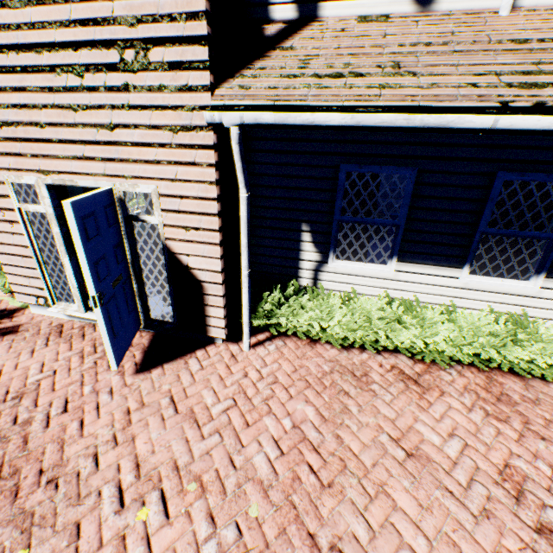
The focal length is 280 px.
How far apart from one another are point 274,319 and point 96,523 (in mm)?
2934

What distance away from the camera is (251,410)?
134 inches

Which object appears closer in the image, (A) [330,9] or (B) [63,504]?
(B) [63,504]

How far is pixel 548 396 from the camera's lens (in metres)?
3.66

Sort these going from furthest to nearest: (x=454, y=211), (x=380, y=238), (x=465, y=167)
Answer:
(x=380, y=238), (x=454, y=211), (x=465, y=167)

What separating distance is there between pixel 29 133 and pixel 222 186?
2.67 m

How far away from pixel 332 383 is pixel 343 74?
12.0 ft

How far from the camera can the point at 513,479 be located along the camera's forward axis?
2.73 m

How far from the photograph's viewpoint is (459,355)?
3.96 metres

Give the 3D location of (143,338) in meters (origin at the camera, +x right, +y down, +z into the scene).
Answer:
(-2.22, 1.04, 4.64)

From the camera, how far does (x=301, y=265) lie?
15.7 feet

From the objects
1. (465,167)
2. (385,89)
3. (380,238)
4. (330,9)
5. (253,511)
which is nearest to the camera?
(253,511)

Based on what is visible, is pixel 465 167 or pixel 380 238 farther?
pixel 380 238

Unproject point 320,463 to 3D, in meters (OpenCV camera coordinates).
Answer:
(0.45, 1.92, 2.84)

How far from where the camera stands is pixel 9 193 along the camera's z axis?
412 centimetres

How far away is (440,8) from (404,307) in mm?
3699

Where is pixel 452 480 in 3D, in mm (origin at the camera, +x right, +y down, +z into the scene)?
(1725, 2005, 2713)

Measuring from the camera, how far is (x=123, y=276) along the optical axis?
13.0ft

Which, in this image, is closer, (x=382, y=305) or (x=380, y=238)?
(x=382, y=305)

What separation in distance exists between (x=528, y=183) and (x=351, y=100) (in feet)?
10.2

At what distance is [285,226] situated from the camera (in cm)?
456

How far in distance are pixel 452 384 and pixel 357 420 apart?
1576 mm

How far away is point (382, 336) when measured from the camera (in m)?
4.12
